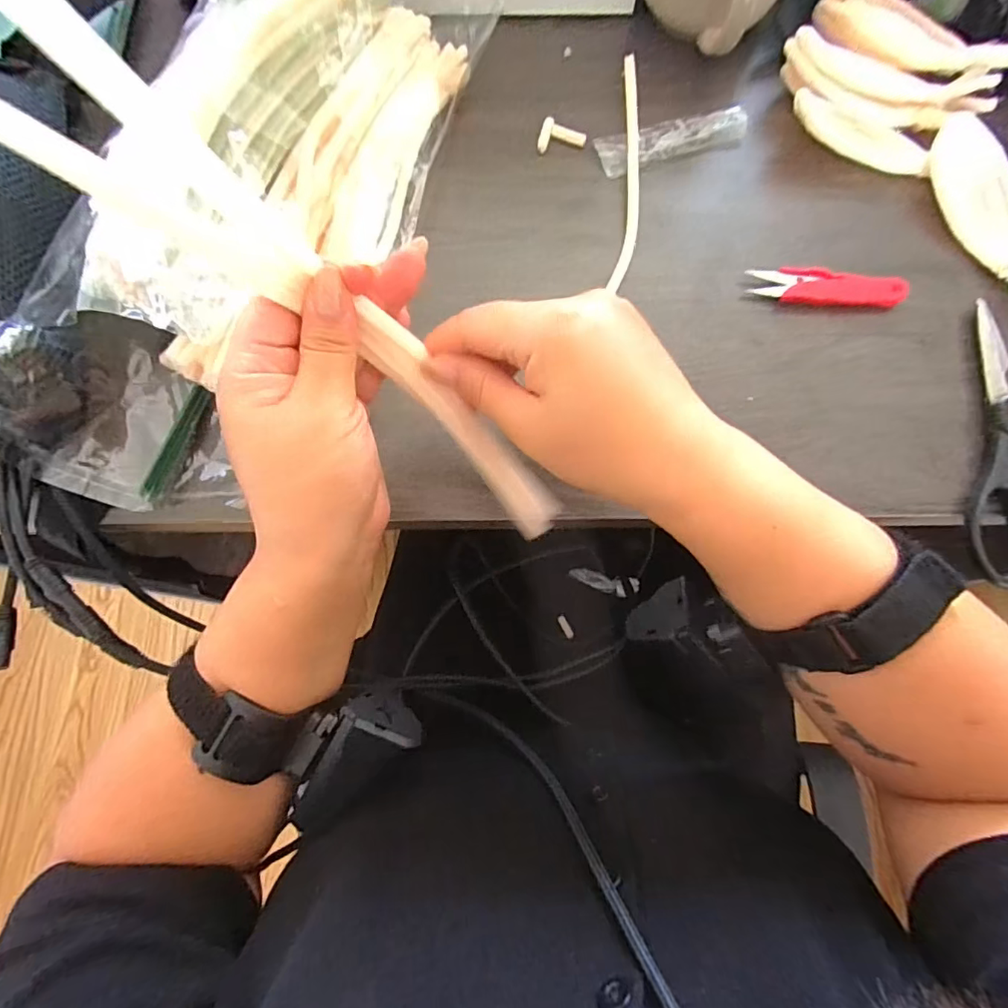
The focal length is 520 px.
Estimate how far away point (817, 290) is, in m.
0.35
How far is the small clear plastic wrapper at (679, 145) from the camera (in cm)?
38.6
